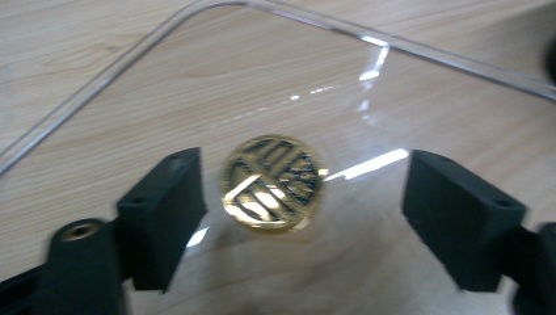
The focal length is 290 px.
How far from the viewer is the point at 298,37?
6.91 inches

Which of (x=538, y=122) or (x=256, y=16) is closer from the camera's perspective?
(x=538, y=122)

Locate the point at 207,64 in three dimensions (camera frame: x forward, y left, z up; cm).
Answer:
(16.6, 4.1, 5.4)

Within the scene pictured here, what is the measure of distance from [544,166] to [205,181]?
150 mm

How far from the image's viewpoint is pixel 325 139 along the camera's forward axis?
13.6 cm

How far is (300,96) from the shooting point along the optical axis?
0.15 metres

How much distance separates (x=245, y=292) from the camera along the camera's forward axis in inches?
4.07

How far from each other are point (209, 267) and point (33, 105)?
137 mm

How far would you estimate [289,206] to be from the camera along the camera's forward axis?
0.09m

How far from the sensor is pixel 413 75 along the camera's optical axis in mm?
156

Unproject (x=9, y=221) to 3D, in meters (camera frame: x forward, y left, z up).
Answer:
(0.121, 0.114, -0.027)

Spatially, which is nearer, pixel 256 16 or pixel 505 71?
pixel 505 71

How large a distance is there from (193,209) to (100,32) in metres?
0.17

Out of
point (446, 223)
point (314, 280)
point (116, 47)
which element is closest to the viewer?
point (446, 223)

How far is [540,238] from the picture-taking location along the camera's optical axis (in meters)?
0.06

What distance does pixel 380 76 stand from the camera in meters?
0.16

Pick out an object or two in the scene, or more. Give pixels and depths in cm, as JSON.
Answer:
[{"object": "round gold emblem", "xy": [273, 181], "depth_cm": 8.9}, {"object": "lid", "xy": [394, 84], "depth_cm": 15.3}]

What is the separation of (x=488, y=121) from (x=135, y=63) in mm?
194
